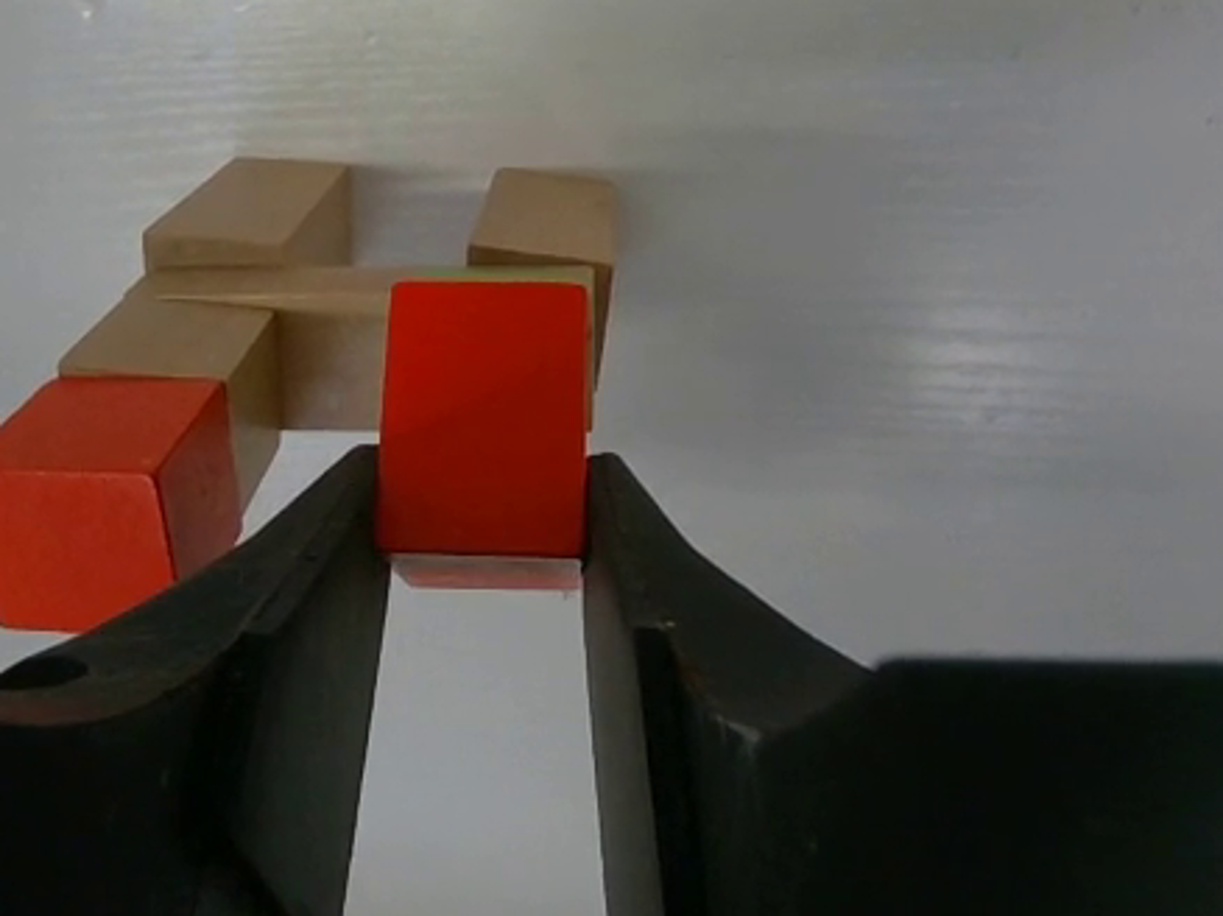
Q1. Treating the picture as a map oriented with south at the top, which is further south: the red cube seen at column 99, row 498 or the thin tan plank seen at column 280, row 286?
A1. the thin tan plank

Q2. If the picture were mirrored vertically, on which side of the upright red block seen at column 484, row 406 would the red cube seen at column 99, row 498 show up, left or right?
A2. left

Q3. An instruction says 'move ___ from the upright red block seen at column 484, row 406 to reach the thin tan plank seen at column 280, row 286' in the camera's view. Which word would make it wrong, right or left?
A3. right

